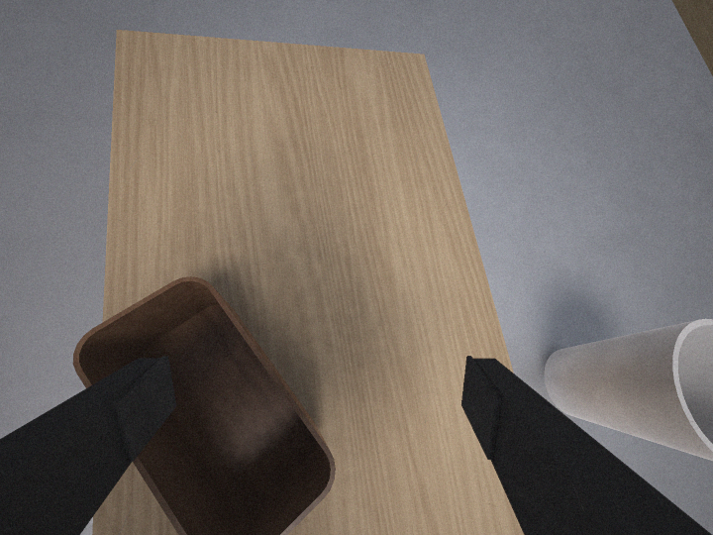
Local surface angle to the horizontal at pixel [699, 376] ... 83°
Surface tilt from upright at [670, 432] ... 7°
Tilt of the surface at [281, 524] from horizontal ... 90°
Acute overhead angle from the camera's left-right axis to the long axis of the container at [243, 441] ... 51°
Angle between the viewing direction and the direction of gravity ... 21°
